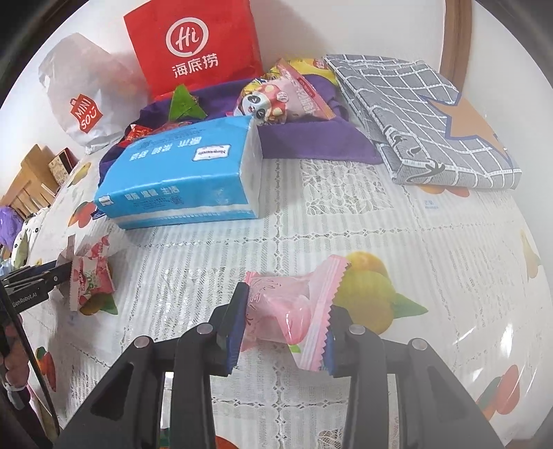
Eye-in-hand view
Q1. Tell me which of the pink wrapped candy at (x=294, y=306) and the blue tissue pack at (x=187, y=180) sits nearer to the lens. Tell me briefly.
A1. The pink wrapped candy, by the look of it.

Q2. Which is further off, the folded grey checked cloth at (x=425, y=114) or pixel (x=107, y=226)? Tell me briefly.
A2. The folded grey checked cloth at (x=425, y=114) sits farther back.

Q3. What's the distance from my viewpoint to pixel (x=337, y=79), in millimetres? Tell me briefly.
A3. The depth is 296 millimeters.

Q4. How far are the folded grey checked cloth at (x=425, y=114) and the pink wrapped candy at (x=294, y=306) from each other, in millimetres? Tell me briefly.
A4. 326 millimeters or so.

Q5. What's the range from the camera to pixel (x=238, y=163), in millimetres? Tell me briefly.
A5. Roughly 133 millimeters from the viewpoint.

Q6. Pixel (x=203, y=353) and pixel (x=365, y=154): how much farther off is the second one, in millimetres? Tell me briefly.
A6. Looks like 137 millimeters.

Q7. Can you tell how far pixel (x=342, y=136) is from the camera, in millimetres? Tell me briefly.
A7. Looks like 192 millimeters.

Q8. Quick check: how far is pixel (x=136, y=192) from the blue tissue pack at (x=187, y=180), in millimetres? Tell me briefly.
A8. That's roughly 51 millimeters.

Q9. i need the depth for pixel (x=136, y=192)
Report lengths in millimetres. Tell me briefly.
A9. It's 138 millimeters away.

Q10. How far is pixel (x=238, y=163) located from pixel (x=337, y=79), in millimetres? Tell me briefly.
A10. Roughly 309 millimeters.

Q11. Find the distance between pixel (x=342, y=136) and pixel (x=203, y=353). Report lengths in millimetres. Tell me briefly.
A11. I'd say 210 millimeters.

